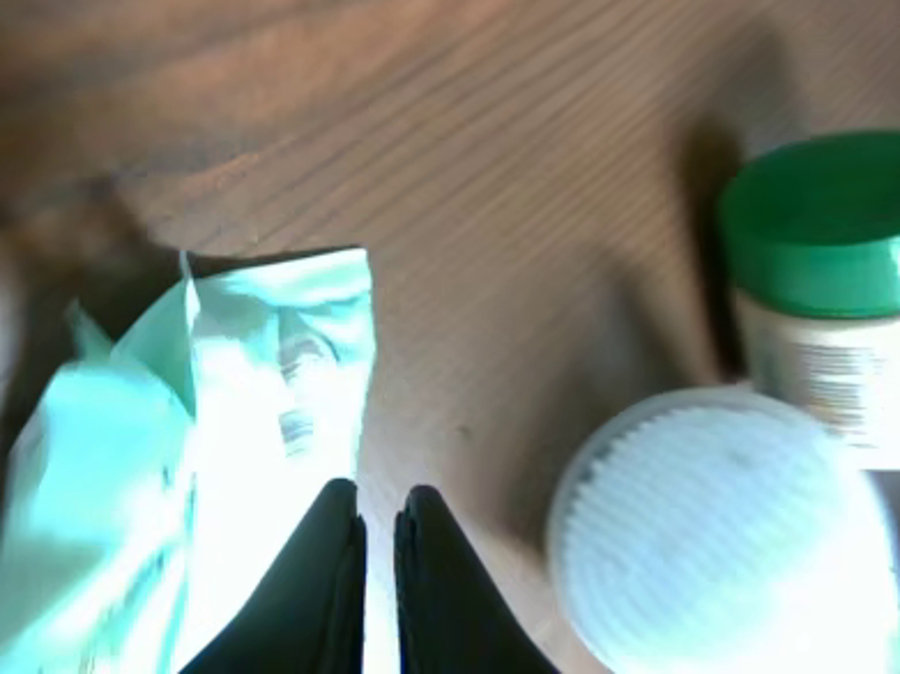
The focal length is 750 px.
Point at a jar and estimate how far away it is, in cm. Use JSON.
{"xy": [857, 212], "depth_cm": 19.4}
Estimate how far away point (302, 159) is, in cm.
15.0
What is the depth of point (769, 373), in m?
0.223
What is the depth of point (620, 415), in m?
0.220
